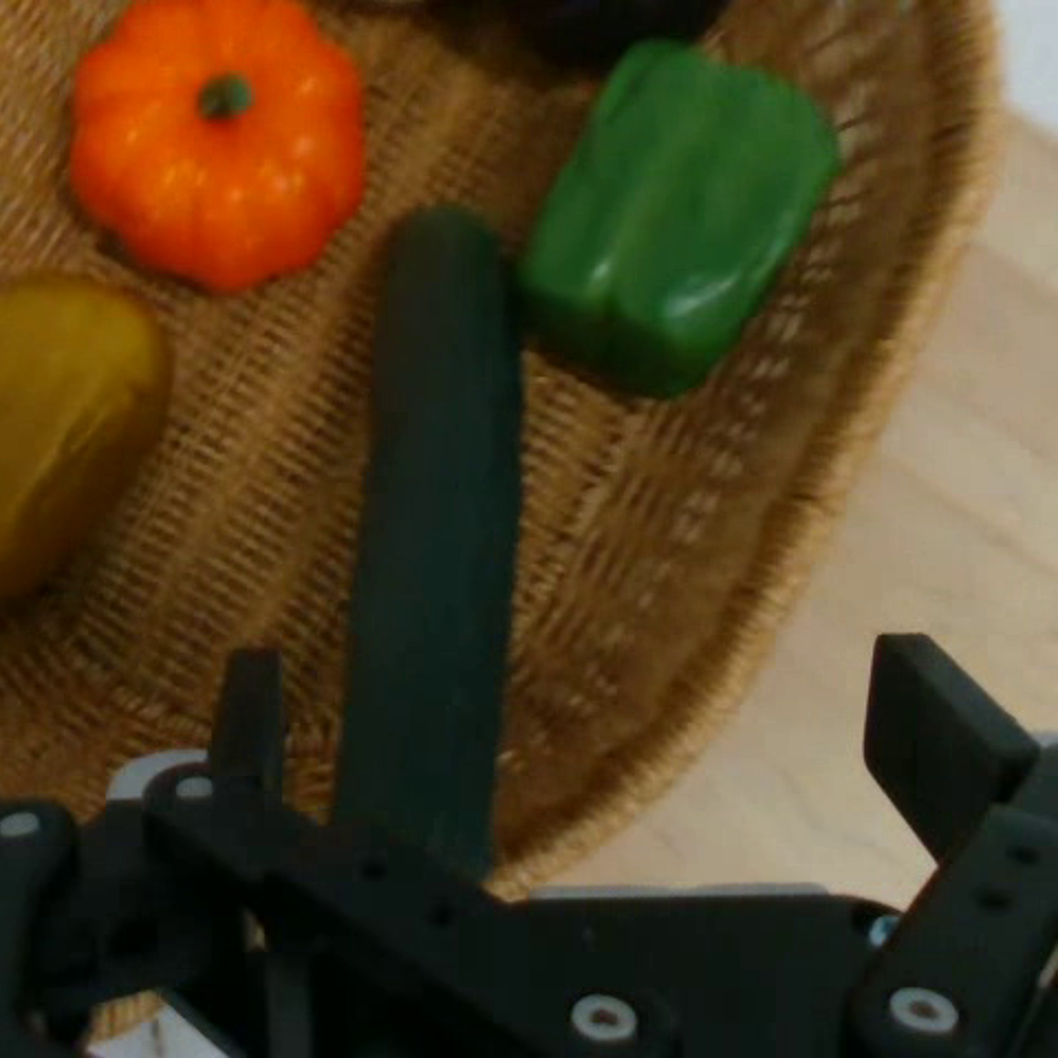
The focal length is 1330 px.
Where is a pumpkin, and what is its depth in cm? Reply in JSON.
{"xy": [217, 159], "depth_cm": 34.6}
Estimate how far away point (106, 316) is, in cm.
34.8
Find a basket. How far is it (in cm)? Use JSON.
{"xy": [677, 519], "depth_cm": 36.6}
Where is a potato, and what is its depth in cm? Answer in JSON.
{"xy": [12, 435], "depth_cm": 33.8}
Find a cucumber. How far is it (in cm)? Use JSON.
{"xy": [437, 534], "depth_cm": 30.6}
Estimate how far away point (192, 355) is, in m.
0.392
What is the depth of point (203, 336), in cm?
39.4
